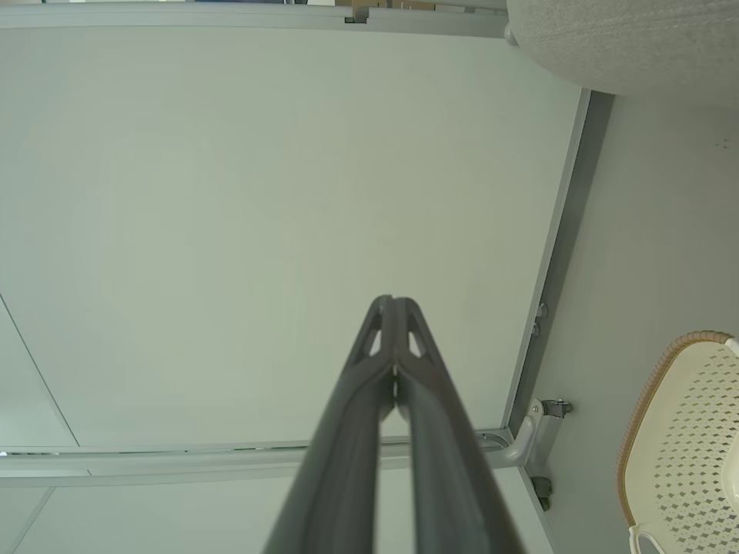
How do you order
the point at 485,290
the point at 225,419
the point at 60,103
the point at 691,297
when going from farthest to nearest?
the point at 225,419, the point at 485,290, the point at 60,103, the point at 691,297

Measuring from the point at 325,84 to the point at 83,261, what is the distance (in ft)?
1.986

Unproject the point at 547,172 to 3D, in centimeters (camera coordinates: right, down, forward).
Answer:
(35.1, -20.4, 72.7)

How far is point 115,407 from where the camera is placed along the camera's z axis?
0.973 metres

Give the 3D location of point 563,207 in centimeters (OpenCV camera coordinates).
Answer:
(43.3, -15.4, 82.1)

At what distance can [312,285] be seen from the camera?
83.0 centimetres

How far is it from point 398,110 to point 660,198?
45.7cm

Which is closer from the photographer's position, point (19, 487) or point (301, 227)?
point (301, 227)

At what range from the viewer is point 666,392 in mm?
419

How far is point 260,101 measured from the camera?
65.9 cm

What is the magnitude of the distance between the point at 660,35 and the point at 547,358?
0.867 m

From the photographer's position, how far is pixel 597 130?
720 mm

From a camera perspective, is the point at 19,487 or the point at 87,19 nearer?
the point at 87,19

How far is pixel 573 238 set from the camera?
82.6cm

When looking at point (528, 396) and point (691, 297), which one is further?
point (528, 396)

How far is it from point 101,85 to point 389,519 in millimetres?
1005

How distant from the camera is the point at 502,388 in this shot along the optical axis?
993 millimetres

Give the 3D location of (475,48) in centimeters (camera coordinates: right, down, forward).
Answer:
(18.0, -38.6, 62.6)

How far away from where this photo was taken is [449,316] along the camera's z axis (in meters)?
0.878

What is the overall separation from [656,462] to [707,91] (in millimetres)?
456

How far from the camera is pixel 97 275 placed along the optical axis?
0.792 metres

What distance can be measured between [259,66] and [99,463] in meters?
1.004

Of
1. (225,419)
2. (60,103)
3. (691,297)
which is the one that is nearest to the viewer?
(691,297)
